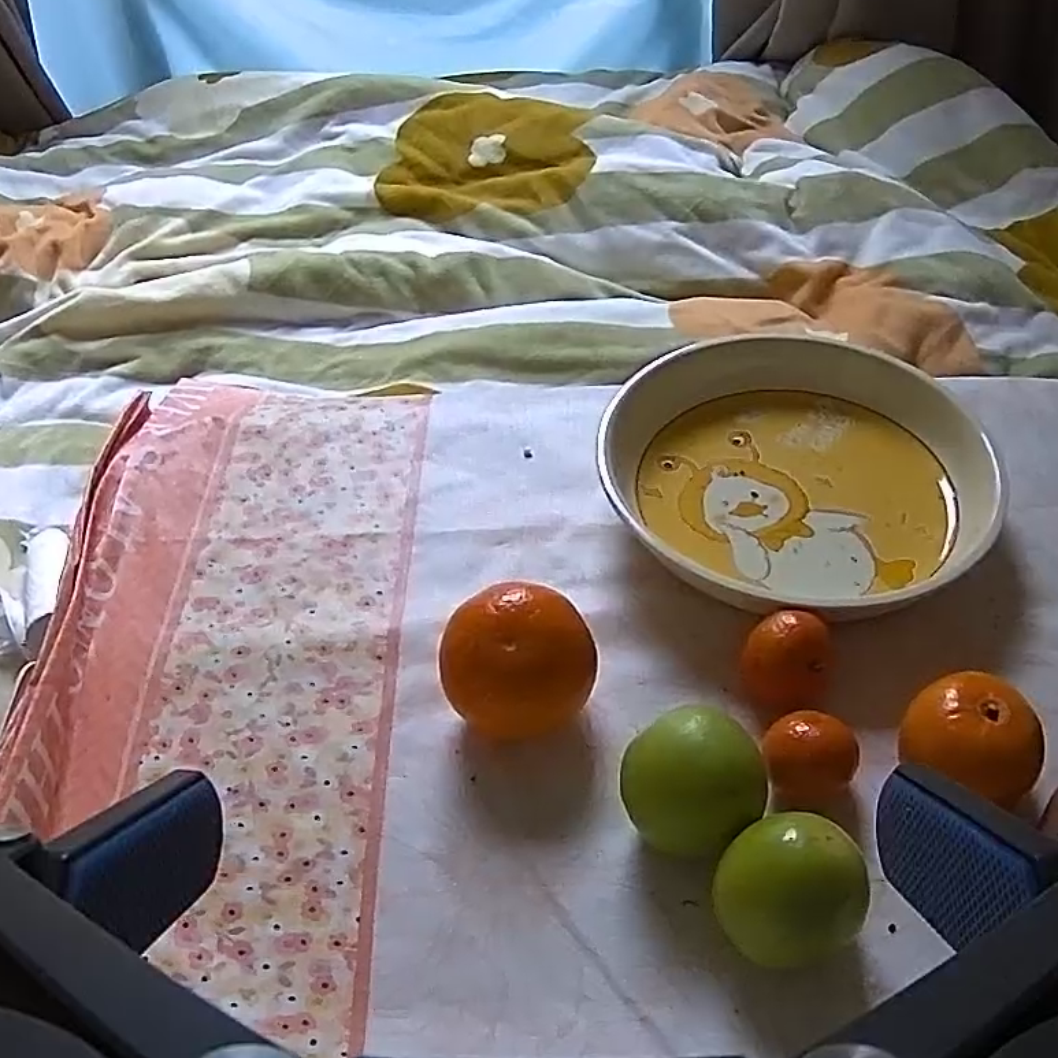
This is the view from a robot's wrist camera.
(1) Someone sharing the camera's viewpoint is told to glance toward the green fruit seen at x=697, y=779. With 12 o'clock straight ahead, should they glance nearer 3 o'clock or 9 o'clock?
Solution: 3 o'clock
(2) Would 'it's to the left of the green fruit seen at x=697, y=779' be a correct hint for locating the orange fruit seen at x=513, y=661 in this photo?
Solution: yes
